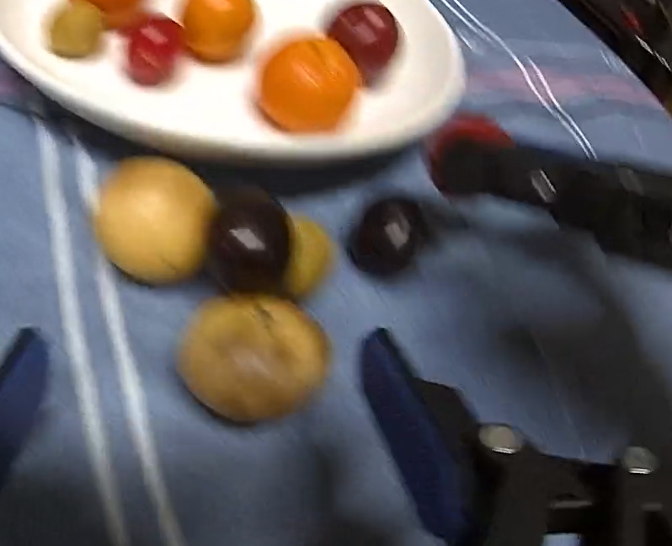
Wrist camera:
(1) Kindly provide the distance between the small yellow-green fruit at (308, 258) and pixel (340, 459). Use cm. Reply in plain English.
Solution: Roughly 6.3 centimeters in a straight line.
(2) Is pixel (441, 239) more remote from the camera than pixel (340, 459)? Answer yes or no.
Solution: Yes.
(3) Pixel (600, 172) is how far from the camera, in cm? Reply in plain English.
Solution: Approximately 12.0 centimeters.
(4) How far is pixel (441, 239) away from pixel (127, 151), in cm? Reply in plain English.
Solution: Approximately 13.2 centimeters.
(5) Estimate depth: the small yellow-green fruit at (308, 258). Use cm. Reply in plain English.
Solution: About 16.1 centimeters from the camera.
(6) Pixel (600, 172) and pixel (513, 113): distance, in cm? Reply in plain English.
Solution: My estimate is 19.4 centimeters.
